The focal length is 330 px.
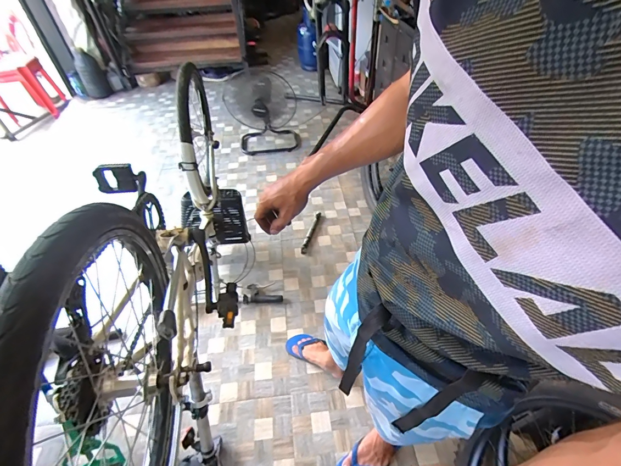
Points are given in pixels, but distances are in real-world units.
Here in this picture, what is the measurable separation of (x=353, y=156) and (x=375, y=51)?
7.482ft

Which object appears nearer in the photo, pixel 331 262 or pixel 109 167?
pixel 109 167

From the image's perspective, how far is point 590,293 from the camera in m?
0.183

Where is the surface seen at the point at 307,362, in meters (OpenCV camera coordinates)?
(-0.013, 0.511, 1.296)

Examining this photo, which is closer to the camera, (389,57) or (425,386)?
(425,386)

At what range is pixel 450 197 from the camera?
0.247m

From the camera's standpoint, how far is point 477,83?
204 mm

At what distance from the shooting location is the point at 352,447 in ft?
3.613

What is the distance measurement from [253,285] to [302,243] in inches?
13.66

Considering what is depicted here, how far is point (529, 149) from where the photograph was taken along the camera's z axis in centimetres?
19.0

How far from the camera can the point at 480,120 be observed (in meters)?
0.210

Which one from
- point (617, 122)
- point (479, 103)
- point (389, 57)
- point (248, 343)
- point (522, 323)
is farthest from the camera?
point (389, 57)

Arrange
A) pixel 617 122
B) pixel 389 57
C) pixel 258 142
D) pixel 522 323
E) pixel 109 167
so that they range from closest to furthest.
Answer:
pixel 617 122
pixel 522 323
pixel 109 167
pixel 389 57
pixel 258 142

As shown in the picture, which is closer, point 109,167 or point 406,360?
point 406,360

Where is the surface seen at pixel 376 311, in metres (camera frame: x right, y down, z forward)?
(0.084, 0.099, 0.415)

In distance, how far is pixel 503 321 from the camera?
9.43 inches

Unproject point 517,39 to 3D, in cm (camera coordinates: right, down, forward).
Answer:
(11.2, -10.4, 17.8)

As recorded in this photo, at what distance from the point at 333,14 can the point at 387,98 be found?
1474mm

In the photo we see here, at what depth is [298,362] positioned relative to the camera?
1.301 m

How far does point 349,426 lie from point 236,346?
1.735ft

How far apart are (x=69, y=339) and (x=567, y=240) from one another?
1.635ft

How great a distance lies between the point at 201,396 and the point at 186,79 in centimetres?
97.2

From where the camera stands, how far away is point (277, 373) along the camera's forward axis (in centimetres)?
128.0
